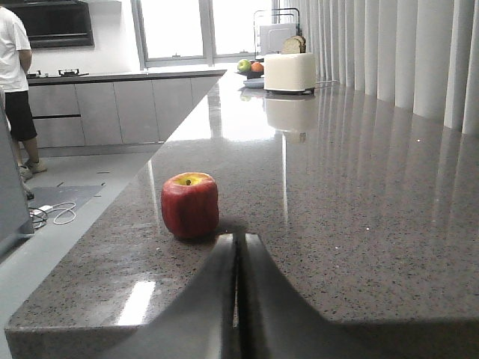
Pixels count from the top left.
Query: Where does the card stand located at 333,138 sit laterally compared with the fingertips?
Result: No card stand in view, so I can't say.
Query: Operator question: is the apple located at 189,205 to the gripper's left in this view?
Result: yes
